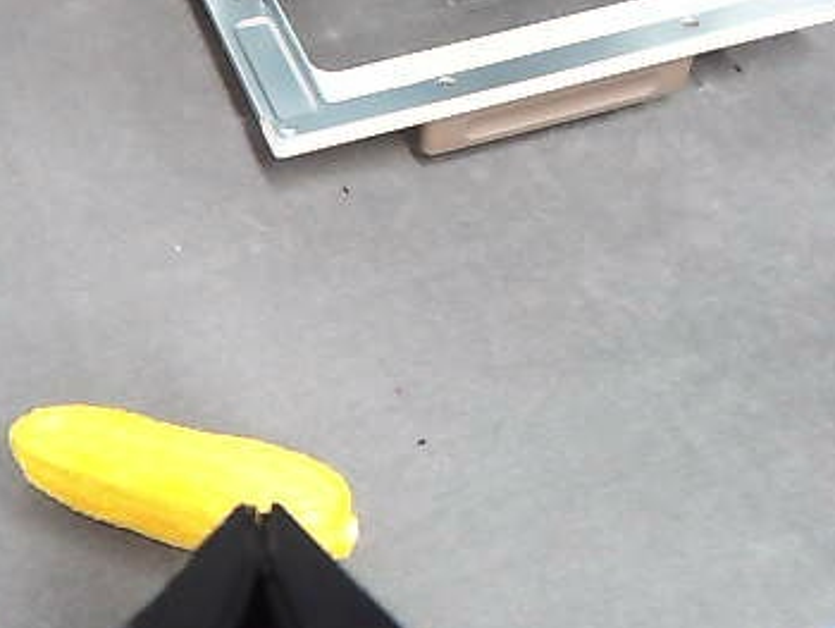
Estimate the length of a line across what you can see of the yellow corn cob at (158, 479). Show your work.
Real size ≈ 12.8 cm
Endpoints: (13, 447), (356, 524)
Apparent size = √((356 - 13)² + (524 - 447)²) = 352 px
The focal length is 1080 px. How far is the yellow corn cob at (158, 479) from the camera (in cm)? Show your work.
Distance = focal length × real size / apparent size = 1080 × 12.8 / 352 = 39.3 cm
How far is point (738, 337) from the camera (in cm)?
45.1
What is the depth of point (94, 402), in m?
0.44
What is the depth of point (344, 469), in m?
0.42
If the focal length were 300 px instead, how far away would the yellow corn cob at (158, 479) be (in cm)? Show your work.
Distance = focal length × real size / apparent size = 300 × 12.8 / 352 = 10.9 cm
